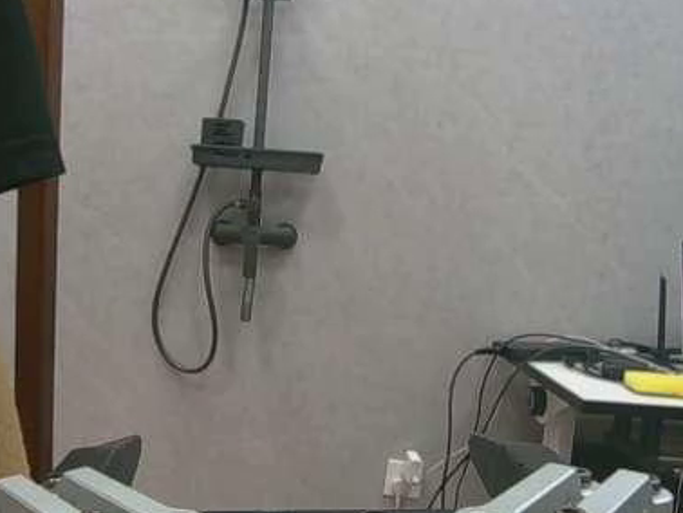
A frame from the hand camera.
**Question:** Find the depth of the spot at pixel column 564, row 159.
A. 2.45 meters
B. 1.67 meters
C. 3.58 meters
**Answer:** B. 1.67 meters

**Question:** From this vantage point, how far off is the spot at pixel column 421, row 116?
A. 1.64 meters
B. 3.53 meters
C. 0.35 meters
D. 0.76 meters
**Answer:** A. 1.64 meters

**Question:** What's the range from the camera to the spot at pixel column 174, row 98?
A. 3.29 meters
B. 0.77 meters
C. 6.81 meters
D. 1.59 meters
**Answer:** D. 1.59 meters

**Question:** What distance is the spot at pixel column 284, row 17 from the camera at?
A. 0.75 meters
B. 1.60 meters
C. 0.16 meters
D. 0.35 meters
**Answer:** B. 1.60 meters

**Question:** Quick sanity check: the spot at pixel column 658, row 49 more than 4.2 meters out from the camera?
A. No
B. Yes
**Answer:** A. No

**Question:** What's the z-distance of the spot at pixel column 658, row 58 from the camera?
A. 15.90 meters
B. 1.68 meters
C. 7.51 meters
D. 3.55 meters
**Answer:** B. 1.68 meters

